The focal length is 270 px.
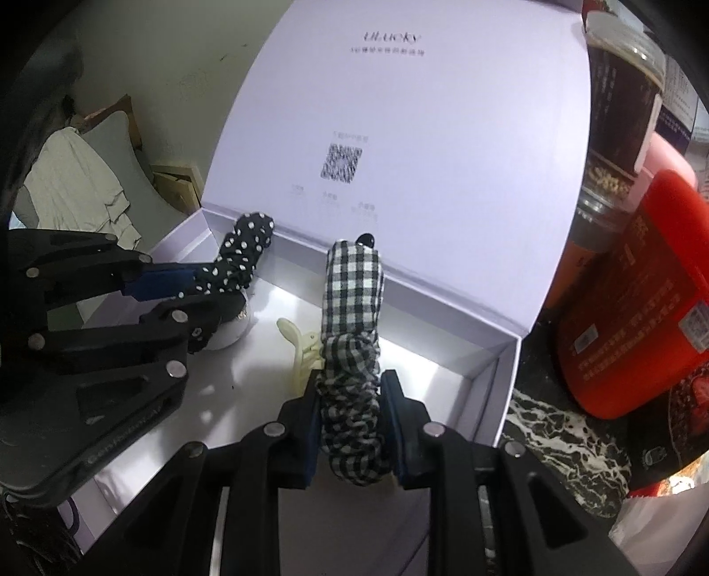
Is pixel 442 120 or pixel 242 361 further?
pixel 242 361

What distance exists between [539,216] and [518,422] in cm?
11.9

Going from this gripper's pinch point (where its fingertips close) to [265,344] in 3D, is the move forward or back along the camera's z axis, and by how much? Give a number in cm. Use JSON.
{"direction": "forward", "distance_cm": 3.7}

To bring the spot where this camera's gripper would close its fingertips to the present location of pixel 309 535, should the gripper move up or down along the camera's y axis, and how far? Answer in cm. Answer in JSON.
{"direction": "down", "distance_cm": 7.9}

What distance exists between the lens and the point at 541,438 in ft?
0.41

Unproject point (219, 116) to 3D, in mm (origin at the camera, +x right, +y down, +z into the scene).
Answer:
(-277, -398, 419)

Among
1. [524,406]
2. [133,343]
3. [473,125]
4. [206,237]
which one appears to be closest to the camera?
[133,343]

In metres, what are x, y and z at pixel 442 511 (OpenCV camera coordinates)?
(0.020, 0.044, 0.044)

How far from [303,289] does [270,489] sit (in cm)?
13.3

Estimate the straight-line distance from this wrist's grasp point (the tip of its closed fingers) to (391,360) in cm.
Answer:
3.6

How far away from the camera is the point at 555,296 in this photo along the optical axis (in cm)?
15.1

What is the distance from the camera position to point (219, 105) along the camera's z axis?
0.40 m

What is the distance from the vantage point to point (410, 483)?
6.2cm

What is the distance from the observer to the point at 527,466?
0.176ft

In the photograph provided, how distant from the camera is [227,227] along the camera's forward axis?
17.0cm

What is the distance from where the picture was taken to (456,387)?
14.6 centimetres

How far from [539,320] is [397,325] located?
0.12 meters

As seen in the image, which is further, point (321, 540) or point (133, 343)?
point (321, 540)

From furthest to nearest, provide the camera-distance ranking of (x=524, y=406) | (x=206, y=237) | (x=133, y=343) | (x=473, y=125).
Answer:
(x=206, y=237) > (x=524, y=406) > (x=473, y=125) > (x=133, y=343)

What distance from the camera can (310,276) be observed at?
0.16 meters

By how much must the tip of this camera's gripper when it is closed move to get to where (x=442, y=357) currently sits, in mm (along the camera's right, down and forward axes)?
(50, -8, 17)

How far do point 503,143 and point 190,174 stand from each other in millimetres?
806

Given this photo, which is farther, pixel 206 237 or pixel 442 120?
pixel 206 237

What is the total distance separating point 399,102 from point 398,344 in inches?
5.30

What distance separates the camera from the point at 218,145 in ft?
0.51

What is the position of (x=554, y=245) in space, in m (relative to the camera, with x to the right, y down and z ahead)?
(0.086, -0.026, 0.090)

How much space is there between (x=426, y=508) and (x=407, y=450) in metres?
0.06
